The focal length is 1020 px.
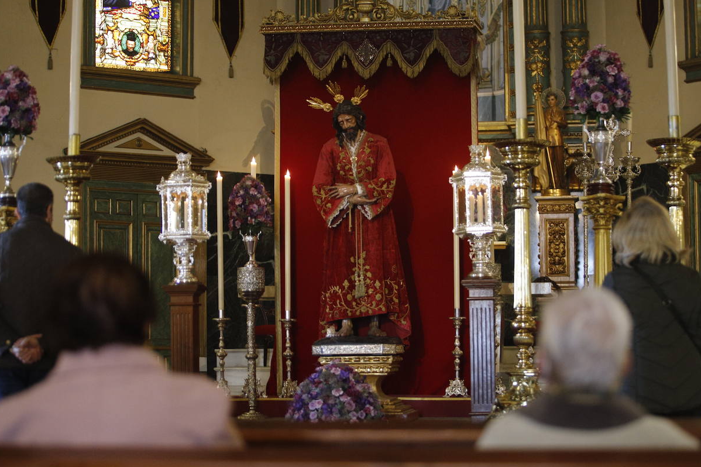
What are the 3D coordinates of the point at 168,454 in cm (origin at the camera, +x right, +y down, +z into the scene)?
(-33, 40, 184)

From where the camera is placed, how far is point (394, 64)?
8334mm

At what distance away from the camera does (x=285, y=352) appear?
25.2 ft

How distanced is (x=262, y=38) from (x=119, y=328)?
1000cm

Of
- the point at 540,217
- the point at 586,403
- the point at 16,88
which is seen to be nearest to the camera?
the point at 586,403

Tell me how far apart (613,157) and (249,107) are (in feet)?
13.4

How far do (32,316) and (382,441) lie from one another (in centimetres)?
212

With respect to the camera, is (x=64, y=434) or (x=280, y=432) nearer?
(x=64, y=434)

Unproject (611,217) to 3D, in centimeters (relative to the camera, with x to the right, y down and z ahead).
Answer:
(135, -8, 528)

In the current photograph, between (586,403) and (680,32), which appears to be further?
(680,32)

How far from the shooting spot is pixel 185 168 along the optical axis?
6843mm

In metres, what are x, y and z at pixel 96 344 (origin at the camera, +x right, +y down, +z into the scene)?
(-0.51, 0.22, 2.05)

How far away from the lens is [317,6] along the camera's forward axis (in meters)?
11.7

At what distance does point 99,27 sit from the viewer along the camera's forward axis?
1139 centimetres

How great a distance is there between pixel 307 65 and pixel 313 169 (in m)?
0.85

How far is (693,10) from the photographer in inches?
455

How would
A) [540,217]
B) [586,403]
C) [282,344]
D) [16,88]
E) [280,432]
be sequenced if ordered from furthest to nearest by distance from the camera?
1. [540,217]
2. [282,344]
3. [16,88]
4. [280,432]
5. [586,403]

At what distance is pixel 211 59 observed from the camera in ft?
37.9

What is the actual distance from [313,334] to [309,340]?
0.06m

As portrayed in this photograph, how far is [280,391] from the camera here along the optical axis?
25.3 ft

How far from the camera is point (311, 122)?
27.4 feet

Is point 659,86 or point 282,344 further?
point 659,86

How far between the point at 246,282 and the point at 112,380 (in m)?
5.13
